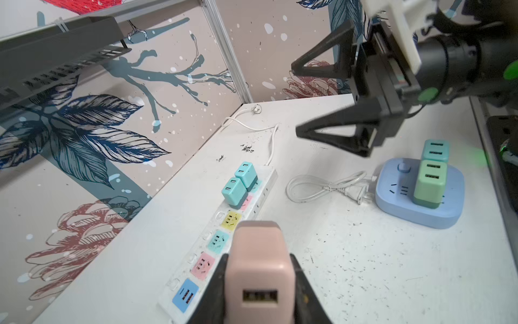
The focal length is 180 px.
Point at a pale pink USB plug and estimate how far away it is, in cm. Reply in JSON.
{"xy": [259, 273], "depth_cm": 6.5}
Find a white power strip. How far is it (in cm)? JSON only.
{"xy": [184, 289], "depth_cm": 28.8}
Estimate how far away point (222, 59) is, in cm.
78.4
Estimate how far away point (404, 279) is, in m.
0.23
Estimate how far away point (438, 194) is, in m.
0.23
